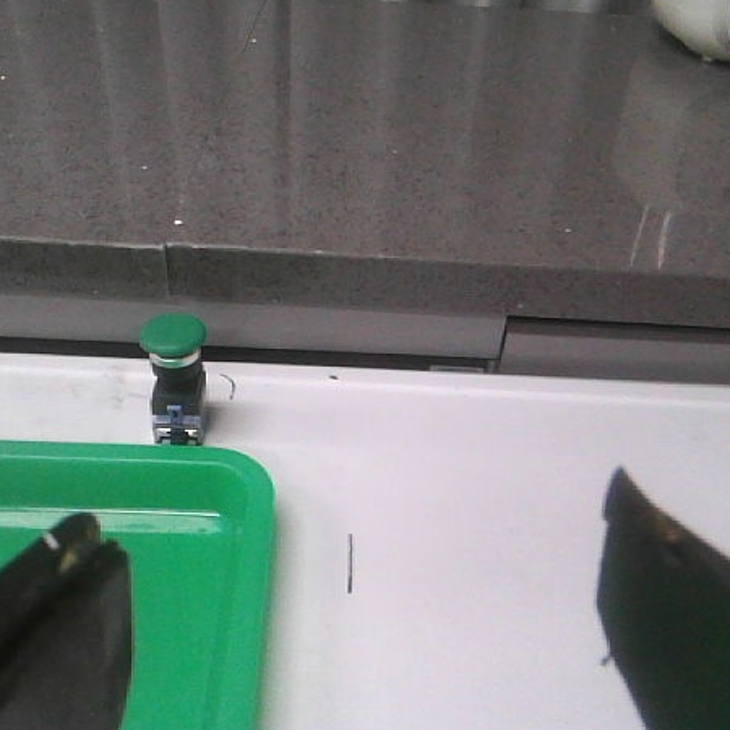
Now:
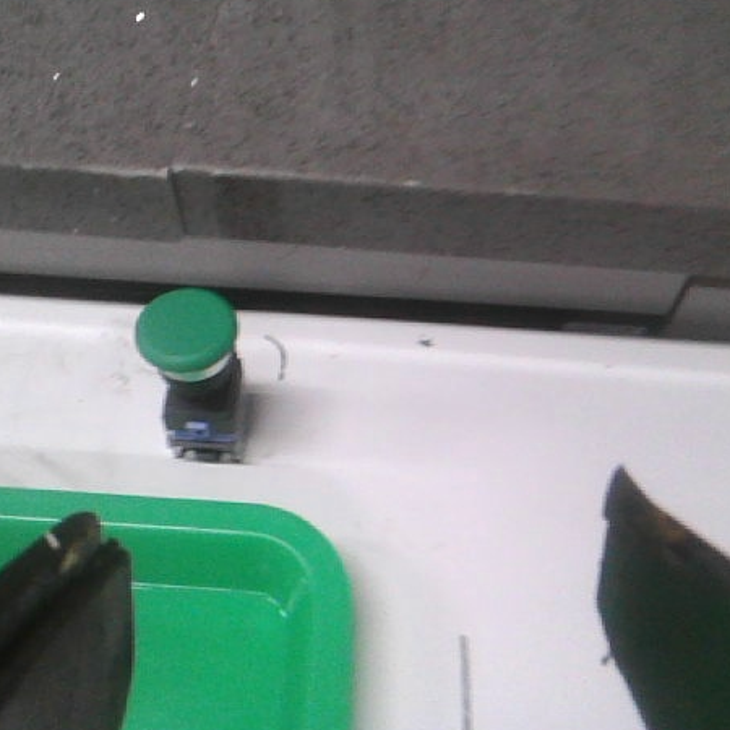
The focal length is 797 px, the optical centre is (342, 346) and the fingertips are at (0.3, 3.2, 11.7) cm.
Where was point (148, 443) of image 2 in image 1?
[136, 438]
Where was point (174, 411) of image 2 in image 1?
[158, 396]
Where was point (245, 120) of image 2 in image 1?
[214, 220]
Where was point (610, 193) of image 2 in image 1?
[441, 257]
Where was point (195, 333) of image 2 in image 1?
[177, 335]
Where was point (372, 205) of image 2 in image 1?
[294, 267]
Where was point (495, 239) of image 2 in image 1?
[373, 291]
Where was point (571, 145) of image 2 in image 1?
[421, 233]
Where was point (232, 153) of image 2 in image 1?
[205, 236]
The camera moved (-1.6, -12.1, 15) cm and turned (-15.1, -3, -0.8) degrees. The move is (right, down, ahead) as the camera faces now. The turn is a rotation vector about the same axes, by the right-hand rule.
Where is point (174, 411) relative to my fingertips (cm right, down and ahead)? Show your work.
In image 1: (158, 396)
Lens distortion: small
Corrected for the turn = (158, 396) rotated by (15.1, 3, 0.8) degrees = (199, 182)
Disparity in y = 182 - 411 = -229 px
Pixels from centre = 182 - 346 = -164 px
Depth = (focal length · move down - pixels from centre · move ahead) / disparity = (797 · (-12.1) - (-164) · 15) / (-229) = (-9643.7 - (-2460)) / (-229) = -7183.7 / (-229) = 31.4 cm
Right of the camera = (x - centre x) · depth / focal length = (174 - 342) · 31.4 / 797 = -6.6 cm
Down from the camera = (y - centre y) · depth / focal length = (411 - 346) · 31.4 / 797 = 2.6 cm
Offset = (right, down, depth) - fingertips = (-6.6, 2.6, 31.4) - (0.3, 3.2, 11.7) = (-6.9, -0.6, 19.7) cm
Would closing now pinch that exact spot? no
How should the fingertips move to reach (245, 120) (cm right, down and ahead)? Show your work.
In image 1: (214, 220)
Lens distortion: small
Corrected for the turn = (214, 220) rotated by (15.1, 3, 0.8) degrees = (251, -10)
Disparity in y = -10 - 120 = -130 px
Pixels from centre = -10 - 346 = -356 px
Depth = (focal length · move down - pixels from centre · move ahead) / disparity = (797 · (-12.1) - (-356) · 15) / (-130) = (-9643.7 - (-5340)) / (-130) = -4303.7 / (-130) = 33.1 cm
Right of the camera = (x - centre x) · depth / focal length = (245 - 342) · 33.1 / 797 = -4.0 cm
Down from the camera = (y - centre y) · depth / focal length = (120 - 346) · 33.1 / 797 = -9.4 cm
Offset = (right, down, depth) - fingertips = (-4.0, -9.4, 33.1) - (0.3, 3.2, 11.7) = (-4.3, -12.6, 21.4) cm
Would closing now pinch that exact spot? no
